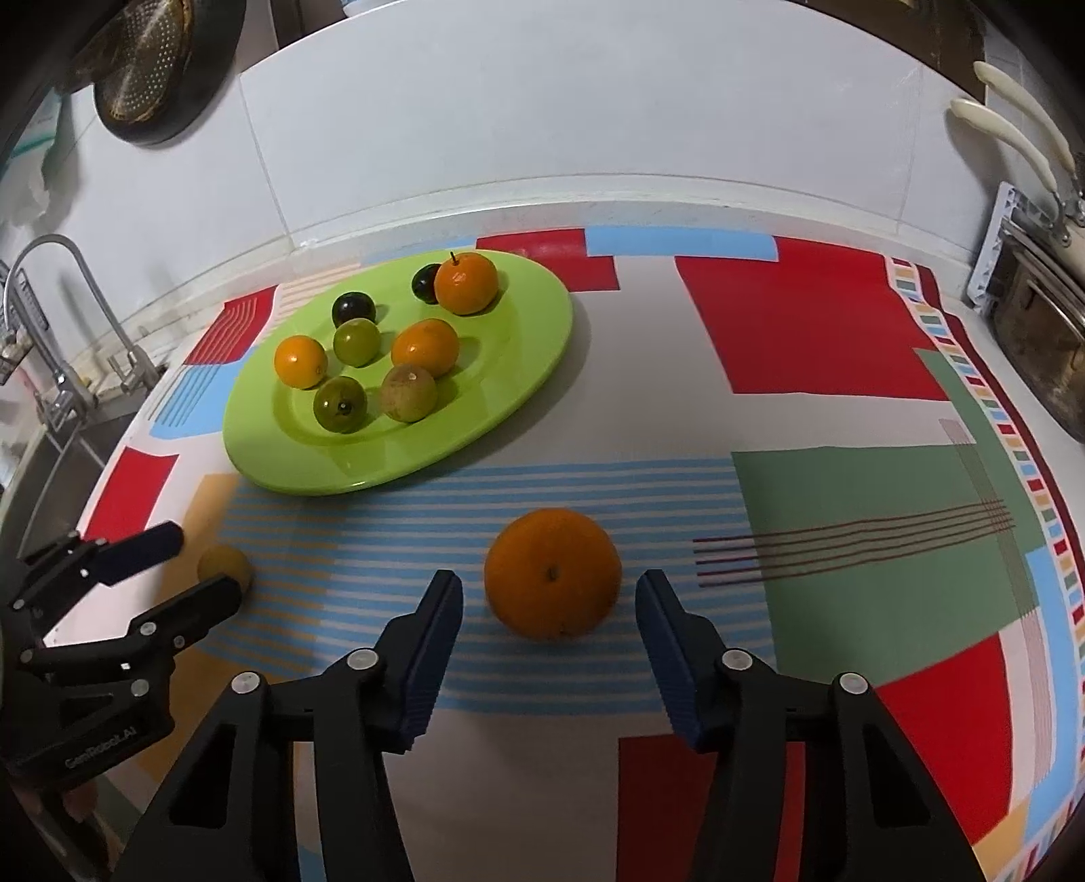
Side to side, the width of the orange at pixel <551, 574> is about 4.0 centimeters.
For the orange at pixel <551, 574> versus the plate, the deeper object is the plate.
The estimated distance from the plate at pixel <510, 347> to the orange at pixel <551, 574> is 13.4 centimeters.
